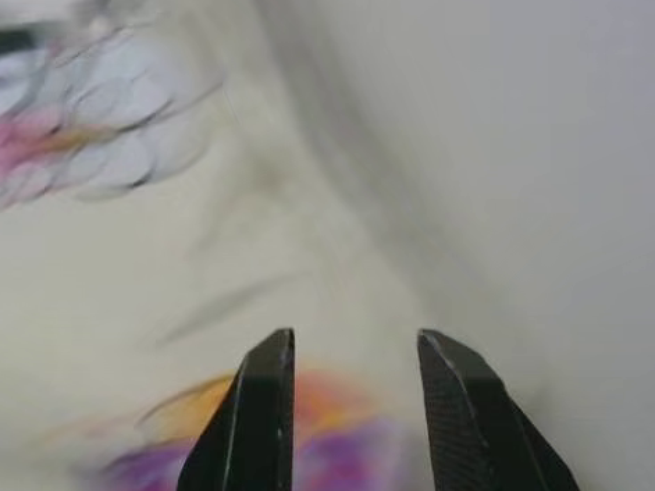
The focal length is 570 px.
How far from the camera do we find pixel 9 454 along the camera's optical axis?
0.171 meters

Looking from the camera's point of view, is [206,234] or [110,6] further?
[110,6]

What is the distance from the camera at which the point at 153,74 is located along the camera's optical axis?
292mm

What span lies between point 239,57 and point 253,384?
247 millimetres

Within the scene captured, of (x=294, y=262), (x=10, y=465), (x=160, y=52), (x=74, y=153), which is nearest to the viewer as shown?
(x=10, y=465)

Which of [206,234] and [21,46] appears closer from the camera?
[206,234]

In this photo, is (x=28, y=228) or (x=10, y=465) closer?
(x=10, y=465)

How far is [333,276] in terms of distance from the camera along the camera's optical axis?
0.689 ft

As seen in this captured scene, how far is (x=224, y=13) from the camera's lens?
0.322 meters

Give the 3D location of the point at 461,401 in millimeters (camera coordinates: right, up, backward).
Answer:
(20, -24, -85)

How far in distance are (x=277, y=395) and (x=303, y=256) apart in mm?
133

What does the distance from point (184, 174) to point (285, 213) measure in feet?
0.171

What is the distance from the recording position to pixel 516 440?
77 mm

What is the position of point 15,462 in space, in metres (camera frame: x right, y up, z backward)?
(-0.097, -0.067, -0.169)

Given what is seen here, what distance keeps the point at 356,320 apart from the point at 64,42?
0.783 ft

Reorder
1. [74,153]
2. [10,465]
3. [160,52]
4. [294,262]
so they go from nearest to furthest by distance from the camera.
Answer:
[10,465] < [294,262] < [74,153] < [160,52]

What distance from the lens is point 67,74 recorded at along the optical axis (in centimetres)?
29.8

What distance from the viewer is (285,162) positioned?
253 mm

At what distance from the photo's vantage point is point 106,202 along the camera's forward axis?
24.1 centimetres

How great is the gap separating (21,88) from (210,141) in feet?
0.379

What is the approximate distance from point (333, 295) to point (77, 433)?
0.096m

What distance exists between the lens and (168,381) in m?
0.182

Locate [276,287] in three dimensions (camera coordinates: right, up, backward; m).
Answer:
(-0.019, -0.016, -0.206)
